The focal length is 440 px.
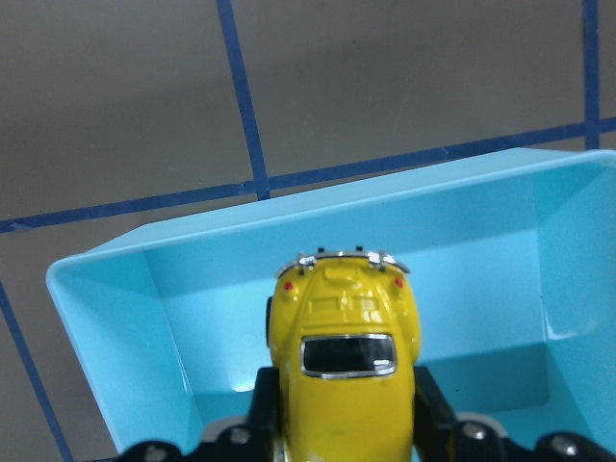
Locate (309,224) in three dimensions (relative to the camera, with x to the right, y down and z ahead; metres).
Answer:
(-0.003, -0.002, 0.341)

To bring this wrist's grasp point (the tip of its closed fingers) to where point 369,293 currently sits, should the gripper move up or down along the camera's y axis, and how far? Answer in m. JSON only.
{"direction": "up", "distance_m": 0.041}

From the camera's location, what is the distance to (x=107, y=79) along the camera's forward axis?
0.322m

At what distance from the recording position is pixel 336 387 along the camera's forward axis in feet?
0.397

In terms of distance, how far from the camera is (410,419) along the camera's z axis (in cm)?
12.7

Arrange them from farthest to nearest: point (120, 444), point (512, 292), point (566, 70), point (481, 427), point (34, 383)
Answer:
point (34, 383), point (512, 292), point (566, 70), point (120, 444), point (481, 427)

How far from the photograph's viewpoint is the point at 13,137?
33.8 centimetres

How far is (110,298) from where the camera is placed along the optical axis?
0.980 ft

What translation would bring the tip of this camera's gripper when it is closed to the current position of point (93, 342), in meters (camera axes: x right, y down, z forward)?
(-0.146, 0.010, 0.113)

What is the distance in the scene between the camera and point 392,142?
1.057 ft

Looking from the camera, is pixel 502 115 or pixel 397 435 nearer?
pixel 397 435

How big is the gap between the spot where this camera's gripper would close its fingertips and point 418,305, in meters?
0.207

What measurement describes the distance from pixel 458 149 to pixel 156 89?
223mm

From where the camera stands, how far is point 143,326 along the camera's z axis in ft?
1.096

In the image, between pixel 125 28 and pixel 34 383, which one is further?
pixel 34 383

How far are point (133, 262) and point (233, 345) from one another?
0.106 metres

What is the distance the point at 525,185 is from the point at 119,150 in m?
0.302

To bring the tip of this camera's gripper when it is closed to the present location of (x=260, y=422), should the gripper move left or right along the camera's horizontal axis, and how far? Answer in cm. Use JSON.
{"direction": "left", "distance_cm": 2.5}

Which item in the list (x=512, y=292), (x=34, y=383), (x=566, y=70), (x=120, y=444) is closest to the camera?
(x=120, y=444)

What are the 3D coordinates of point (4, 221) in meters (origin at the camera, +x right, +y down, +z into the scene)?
(-0.250, -0.005, 0.358)

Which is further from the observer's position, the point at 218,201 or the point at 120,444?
the point at 218,201

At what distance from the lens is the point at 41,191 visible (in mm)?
349

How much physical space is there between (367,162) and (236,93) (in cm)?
10.6

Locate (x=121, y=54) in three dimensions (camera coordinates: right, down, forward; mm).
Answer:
(-137, -124, 316)

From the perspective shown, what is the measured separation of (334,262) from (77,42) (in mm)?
289

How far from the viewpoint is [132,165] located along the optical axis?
338mm

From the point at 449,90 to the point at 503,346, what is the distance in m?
0.205
